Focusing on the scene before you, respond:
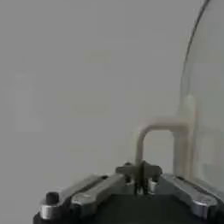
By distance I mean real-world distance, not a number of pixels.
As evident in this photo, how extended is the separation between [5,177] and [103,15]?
1.334 feet

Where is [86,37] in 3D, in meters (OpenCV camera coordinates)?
(-0.049, -0.146, 0.548)

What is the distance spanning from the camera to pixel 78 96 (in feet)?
1.894

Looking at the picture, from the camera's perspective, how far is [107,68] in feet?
1.829

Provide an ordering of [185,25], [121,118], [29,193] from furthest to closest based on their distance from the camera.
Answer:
[29,193]
[121,118]
[185,25]

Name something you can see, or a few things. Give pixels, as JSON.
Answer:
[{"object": "handle", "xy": [164, 125]}]

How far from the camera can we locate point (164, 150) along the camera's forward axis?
575 millimetres

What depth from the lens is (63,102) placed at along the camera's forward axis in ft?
1.917

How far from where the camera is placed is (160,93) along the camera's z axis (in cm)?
55.3

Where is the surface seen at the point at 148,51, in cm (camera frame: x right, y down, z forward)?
(7.1, -11.7, 54.0)

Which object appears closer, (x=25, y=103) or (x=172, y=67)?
(x=172, y=67)

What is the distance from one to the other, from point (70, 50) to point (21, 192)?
334 mm

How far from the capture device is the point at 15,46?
571 mm

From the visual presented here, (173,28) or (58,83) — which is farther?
(58,83)

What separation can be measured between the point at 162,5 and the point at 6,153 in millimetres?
446

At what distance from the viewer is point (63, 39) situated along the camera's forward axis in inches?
21.83

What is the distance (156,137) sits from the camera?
57.5cm

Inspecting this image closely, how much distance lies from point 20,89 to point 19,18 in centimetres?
14.1
